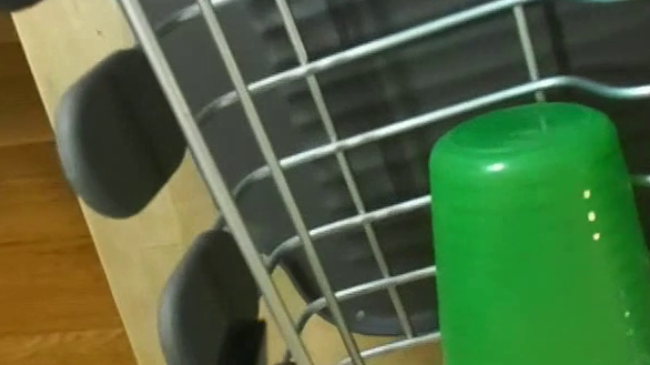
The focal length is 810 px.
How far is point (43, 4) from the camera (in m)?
0.33
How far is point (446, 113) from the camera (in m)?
0.30
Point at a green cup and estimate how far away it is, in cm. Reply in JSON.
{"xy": [547, 273], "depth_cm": 24.5}
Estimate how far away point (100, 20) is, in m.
0.33
